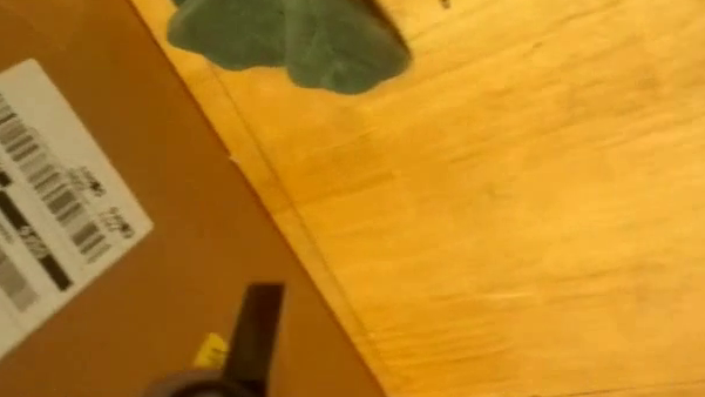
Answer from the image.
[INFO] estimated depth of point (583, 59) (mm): 392
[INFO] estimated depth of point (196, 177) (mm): 483
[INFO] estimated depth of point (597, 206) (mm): 426
